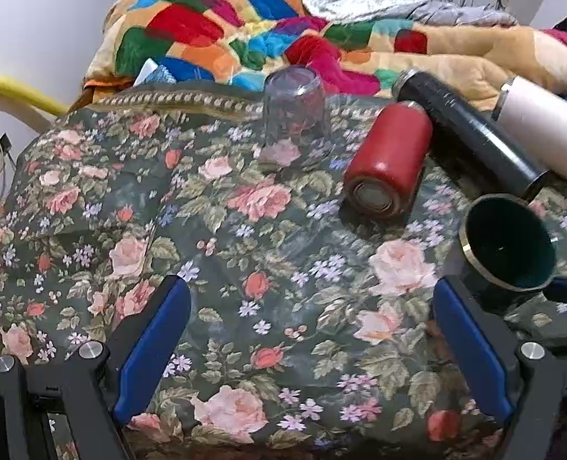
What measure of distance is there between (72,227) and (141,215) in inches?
3.37

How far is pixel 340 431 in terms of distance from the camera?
0.645ft

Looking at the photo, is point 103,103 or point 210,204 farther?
point 103,103

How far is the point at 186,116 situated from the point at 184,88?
53 mm

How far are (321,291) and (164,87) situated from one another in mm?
473

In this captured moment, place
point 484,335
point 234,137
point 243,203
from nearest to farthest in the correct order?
point 484,335 → point 243,203 → point 234,137

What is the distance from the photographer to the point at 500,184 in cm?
26.3

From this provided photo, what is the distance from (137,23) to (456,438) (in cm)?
87.7

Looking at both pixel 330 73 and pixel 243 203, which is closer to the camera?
pixel 243 203

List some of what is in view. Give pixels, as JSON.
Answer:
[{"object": "inverted glass", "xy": [295, 117]}]

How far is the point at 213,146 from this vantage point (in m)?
0.369

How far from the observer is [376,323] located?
9.41 inches

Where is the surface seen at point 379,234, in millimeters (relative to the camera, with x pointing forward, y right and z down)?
(284, 81, 5)

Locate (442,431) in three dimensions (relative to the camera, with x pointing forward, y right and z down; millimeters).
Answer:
(188, 104, 144)

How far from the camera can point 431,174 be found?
319 millimetres

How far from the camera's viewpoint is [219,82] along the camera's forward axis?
58.1 centimetres

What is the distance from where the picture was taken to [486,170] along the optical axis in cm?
27.5

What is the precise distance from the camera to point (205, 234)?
0.297 metres
